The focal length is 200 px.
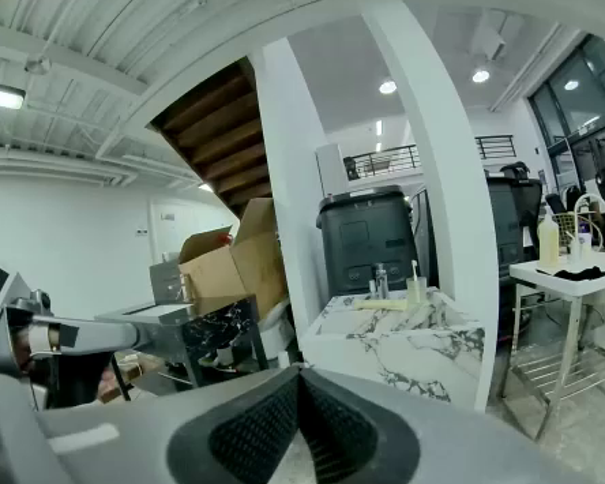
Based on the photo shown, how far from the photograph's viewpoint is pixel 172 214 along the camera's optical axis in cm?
334.8

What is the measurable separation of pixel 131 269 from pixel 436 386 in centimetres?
355.3

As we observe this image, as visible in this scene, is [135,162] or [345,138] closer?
[135,162]

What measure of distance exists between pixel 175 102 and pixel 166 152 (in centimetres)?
91.5

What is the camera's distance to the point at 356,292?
1.133 m

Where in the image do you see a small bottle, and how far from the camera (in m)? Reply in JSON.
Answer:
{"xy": [383, 281], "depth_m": 0.765}

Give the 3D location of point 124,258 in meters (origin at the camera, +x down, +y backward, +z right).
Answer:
(0.159, -2.429, -2.570)

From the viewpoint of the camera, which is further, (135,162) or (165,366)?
(135,162)

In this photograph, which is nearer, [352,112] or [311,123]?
[311,123]

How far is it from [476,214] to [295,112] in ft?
5.326

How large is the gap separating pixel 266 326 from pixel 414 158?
5729 millimetres

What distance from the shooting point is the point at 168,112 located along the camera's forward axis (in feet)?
6.060

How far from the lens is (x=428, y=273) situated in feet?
4.117

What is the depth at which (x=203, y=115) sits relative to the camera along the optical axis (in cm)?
192.1

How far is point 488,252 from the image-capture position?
683 mm

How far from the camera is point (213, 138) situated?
218.4cm

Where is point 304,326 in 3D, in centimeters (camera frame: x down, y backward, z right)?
(51.0, -117.5, 1.3)

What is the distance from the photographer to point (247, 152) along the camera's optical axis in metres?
2.307

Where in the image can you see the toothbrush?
(414, 270)
